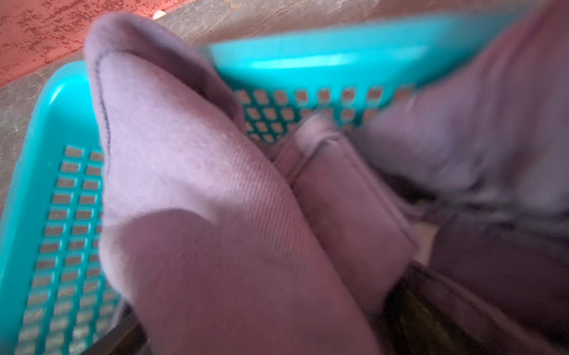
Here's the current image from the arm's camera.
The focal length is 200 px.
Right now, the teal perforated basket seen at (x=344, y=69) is 9.8 cm from the gripper tips.
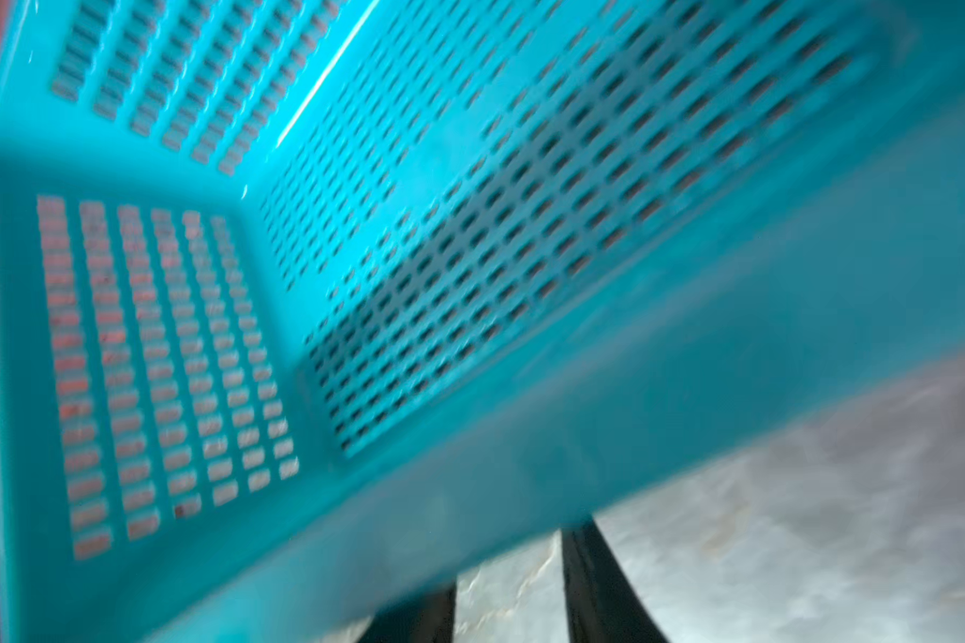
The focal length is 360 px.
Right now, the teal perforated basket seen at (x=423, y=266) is 11.7 cm from the gripper tips.
